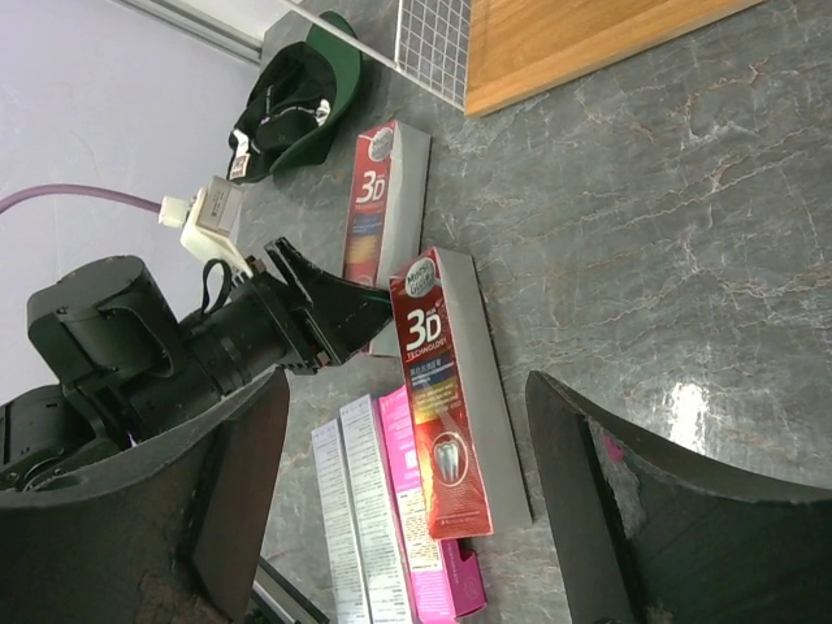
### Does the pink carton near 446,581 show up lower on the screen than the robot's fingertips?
Yes.

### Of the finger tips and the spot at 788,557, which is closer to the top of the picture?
The finger tips are nearer the top of the picture than the spot at 788,557.

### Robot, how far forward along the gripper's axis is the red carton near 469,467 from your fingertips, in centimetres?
5.2 cm in the pointing direction.

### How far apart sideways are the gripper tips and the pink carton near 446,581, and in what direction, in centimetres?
For the pink carton near 446,581: 2.3 cm right.

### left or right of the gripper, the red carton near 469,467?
I'm going with right.

